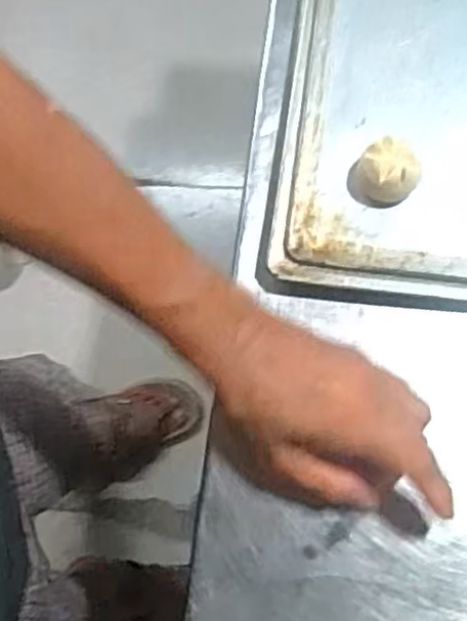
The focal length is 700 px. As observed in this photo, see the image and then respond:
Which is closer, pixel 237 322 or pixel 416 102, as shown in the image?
pixel 237 322

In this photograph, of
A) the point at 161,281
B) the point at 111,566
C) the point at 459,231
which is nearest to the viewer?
the point at 161,281

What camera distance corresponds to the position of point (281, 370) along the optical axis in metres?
0.390

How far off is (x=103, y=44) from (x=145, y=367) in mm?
690

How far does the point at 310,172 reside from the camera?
450 mm

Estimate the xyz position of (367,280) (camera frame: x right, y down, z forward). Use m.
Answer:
(0.083, -0.019, 0.432)

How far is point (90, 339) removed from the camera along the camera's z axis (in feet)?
4.740

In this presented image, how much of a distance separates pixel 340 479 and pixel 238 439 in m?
0.067

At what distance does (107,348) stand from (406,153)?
3.663 feet

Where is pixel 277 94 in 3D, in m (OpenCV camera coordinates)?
(0.030, -0.152, 0.479)

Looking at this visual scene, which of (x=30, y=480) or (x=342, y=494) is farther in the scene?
(x=30, y=480)

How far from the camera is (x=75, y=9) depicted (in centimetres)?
148.2

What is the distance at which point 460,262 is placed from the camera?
1.392 feet

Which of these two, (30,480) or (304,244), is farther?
(30,480)

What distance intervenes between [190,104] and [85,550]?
83.9cm

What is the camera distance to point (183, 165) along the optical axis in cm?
134.8

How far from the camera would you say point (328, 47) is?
465mm

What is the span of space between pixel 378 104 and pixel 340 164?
0.164ft

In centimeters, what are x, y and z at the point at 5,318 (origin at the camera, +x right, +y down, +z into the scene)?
(-42.8, 1.0, 138.4)

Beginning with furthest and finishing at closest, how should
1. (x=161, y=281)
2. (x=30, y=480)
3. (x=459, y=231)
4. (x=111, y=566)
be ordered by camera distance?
(x=111, y=566)
(x=30, y=480)
(x=459, y=231)
(x=161, y=281)

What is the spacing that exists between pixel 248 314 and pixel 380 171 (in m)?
0.118

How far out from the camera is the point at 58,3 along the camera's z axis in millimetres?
1485

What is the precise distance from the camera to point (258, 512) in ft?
1.419
